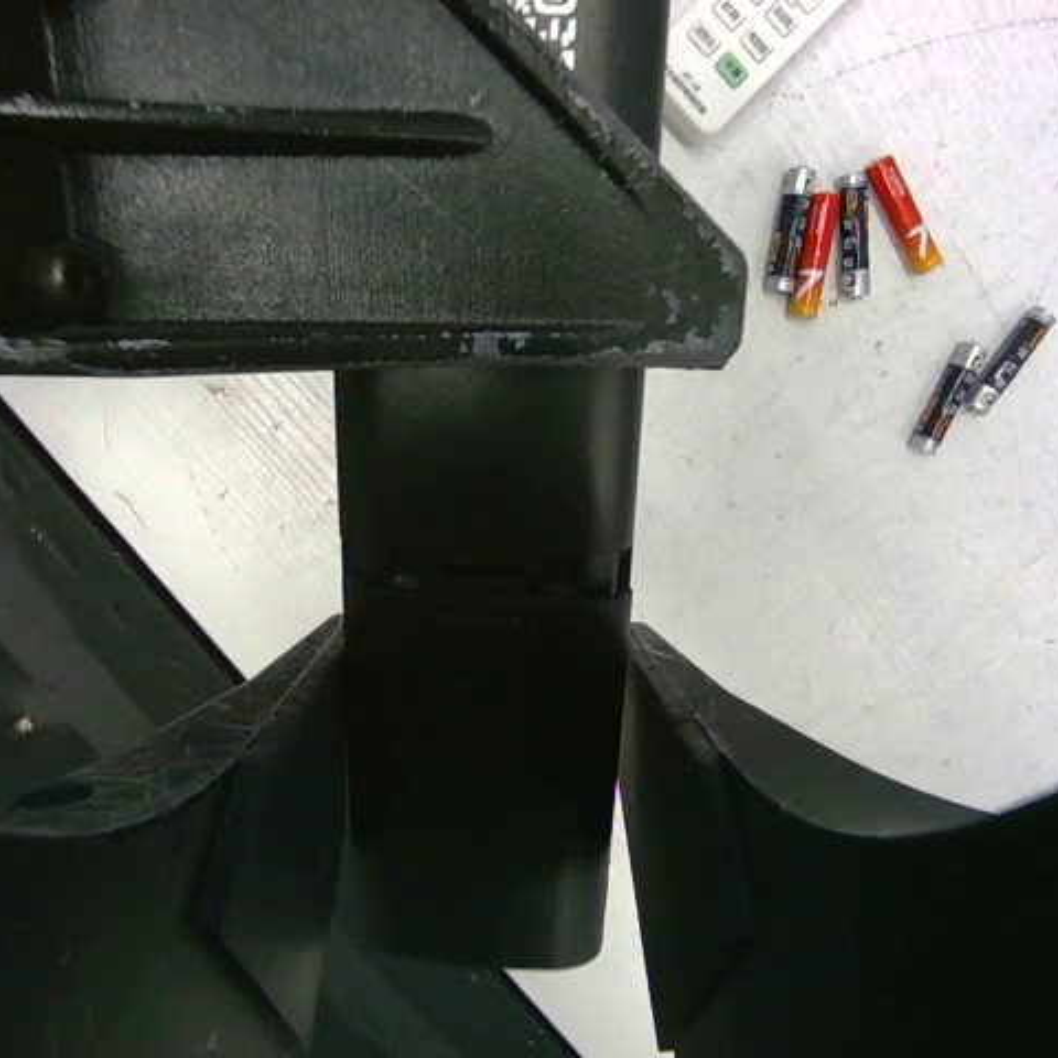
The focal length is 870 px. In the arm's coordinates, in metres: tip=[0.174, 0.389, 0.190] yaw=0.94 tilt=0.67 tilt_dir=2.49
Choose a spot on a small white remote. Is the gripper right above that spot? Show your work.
Small white remote: pixel (730, 45)
Spot straight below the gripper: (485, 635)
Gap right in the picture ≈ 0.080 m
Gap up in the picture ≈ 0.146 m
Picture right, in the arm's axes = (cos(yaw), sin(yaw)) = (cos(0.94), sin(0.94)) = (0.590, 0.808)
Picture up, in the arm's axes = (-sin(yaw), cos(yaw)) = (-0.808, 0.590)
Move = gap right × picture right + gap up × picture up = 0.080 × (0.590, 0.808) + 0.146 × (-0.808, 0.590) = (-0.071, 0.151) m
Goal = tip + move = (0.174, 0.389) + (-0.071, 0.151) = (0.103, 0.540) m
Distance to move = √((-0.071)² + 0.151²) = 0.167 m
Lined up (within 0.02 m)? 0.167 ≥ 0.02, so no
